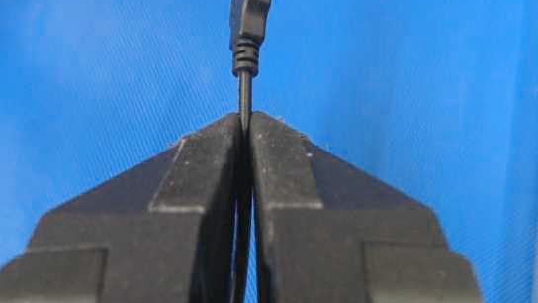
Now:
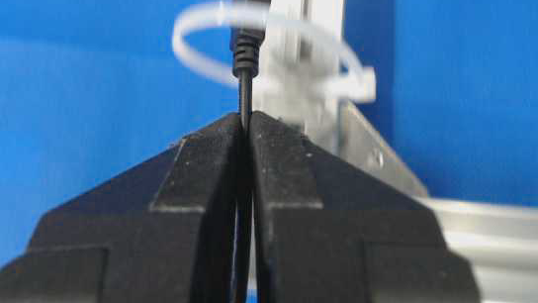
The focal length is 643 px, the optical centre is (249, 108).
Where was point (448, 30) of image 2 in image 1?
out of view
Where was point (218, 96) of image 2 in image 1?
out of view
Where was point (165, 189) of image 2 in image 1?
on the gripper
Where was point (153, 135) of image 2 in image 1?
out of view
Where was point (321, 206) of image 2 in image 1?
on the gripper
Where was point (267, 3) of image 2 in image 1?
moved
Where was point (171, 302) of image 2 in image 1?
on the gripper
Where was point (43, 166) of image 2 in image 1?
out of view
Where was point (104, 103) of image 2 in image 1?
out of view
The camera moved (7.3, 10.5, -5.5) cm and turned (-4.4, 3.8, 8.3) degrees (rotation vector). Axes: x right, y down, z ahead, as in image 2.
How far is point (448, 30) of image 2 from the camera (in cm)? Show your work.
Same point in image 1: out of view, so can't triangulate
Depth by eye: about 24.3 cm
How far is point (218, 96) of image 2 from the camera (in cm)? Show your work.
Same point in image 1: out of view, so can't triangulate
Depth by eye: about 23.6 cm
